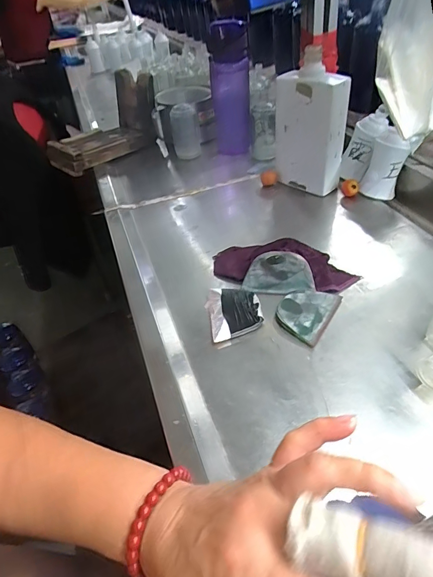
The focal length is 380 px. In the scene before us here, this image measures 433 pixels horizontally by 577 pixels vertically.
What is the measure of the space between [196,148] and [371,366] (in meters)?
0.600

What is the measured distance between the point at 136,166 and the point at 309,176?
415mm

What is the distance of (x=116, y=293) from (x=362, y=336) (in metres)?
1.455

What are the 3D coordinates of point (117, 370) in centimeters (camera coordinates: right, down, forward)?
(-28.5, 23.4, 109.7)

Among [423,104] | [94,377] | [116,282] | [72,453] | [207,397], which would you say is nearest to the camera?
[72,453]

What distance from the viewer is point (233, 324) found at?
430 millimetres

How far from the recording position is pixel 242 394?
36.8 cm

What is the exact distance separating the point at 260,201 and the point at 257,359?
0.386 meters

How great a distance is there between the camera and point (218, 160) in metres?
0.785

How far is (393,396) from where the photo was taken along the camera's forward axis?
35.7 centimetres

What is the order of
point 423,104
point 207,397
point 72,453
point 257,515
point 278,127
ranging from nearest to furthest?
1. point 257,515
2. point 72,453
3. point 207,397
4. point 423,104
5. point 278,127

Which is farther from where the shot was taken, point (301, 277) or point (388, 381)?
point (301, 277)

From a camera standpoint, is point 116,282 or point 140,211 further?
point 116,282

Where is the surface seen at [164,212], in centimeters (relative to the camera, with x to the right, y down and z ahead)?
(-9.5, -13.6, 68.9)

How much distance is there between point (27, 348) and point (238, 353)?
83.7 centimetres

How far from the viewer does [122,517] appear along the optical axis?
0.223 metres

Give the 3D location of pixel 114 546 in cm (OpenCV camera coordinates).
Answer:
(-5.9, 15.0, 22.2)

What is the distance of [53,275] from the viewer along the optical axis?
56.72 inches

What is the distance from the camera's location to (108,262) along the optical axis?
1637mm

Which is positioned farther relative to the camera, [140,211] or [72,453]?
[140,211]

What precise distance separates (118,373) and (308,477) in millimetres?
973

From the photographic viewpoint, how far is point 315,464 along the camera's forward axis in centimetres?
18.7

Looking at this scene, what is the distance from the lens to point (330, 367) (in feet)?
1.252
